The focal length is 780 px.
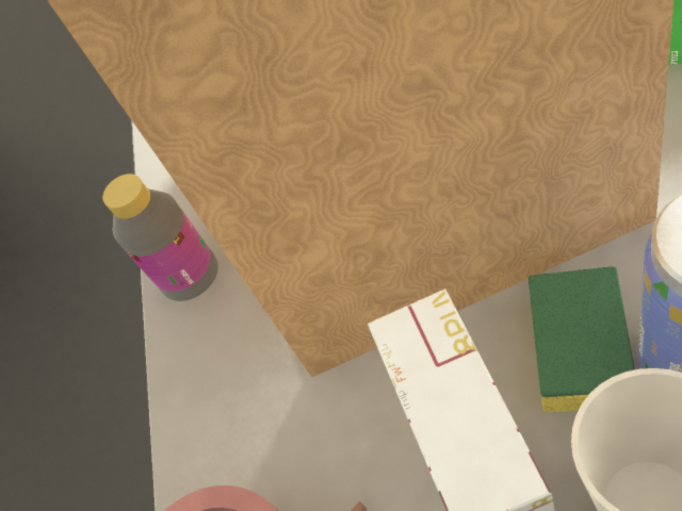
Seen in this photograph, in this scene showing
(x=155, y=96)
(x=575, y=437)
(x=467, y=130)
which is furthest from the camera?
(x=467, y=130)

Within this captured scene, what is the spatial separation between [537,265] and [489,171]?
0.117 metres

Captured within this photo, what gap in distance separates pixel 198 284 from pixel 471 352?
1.117ft

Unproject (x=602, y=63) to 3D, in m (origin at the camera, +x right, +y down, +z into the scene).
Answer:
(0.138, -0.101, 0.412)

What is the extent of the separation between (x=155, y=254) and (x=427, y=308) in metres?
0.295

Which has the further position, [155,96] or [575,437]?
[575,437]

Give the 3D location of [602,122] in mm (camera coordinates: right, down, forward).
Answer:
(150, -76, 448)

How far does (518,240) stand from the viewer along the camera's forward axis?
50.7cm

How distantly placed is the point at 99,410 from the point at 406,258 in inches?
48.67

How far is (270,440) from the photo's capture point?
53.2 cm

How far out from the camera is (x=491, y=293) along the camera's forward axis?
54.5cm

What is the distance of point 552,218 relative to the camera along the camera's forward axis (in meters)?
0.502

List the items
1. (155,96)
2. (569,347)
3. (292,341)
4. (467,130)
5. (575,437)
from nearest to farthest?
(155,96) → (575,437) → (467,130) → (569,347) → (292,341)

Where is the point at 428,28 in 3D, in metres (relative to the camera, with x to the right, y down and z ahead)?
(0.040, -0.104, 0.358)

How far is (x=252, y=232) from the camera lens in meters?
0.420

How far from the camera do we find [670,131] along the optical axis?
58.3cm

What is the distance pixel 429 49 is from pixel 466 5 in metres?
0.025

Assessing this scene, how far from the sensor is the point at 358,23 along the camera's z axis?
0.344m

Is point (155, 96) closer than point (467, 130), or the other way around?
point (155, 96)

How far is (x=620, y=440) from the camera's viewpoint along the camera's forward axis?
1.414 ft

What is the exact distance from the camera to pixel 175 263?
0.584m

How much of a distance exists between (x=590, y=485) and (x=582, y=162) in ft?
0.643

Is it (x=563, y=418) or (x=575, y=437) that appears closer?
(x=575, y=437)
